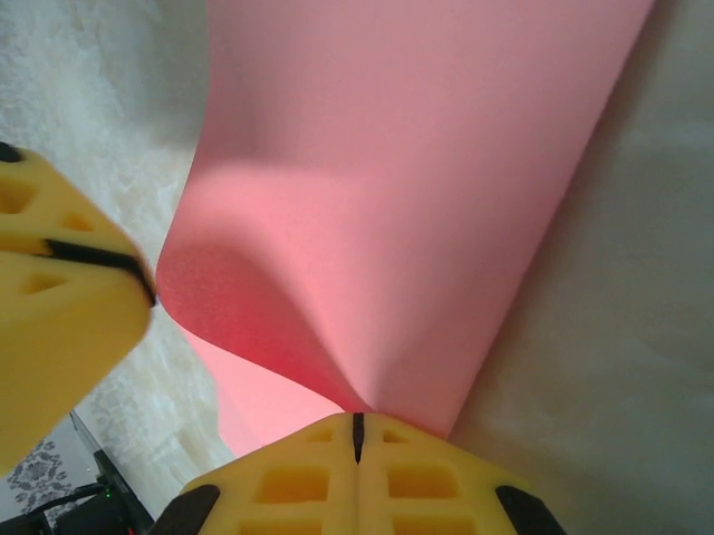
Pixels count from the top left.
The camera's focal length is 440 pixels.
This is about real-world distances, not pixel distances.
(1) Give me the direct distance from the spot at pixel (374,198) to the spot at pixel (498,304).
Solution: 0.030 m
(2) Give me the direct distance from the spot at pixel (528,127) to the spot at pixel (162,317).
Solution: 0.191 m
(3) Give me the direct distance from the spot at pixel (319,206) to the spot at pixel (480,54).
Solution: 0.045 m
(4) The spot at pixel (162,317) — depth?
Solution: 0.207 m
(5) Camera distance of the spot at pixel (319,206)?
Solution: 0.096 m
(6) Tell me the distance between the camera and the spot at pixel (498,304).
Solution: 0.074 m
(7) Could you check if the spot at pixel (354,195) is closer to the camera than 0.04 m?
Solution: nope
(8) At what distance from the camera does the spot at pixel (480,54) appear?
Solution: 0.063 m
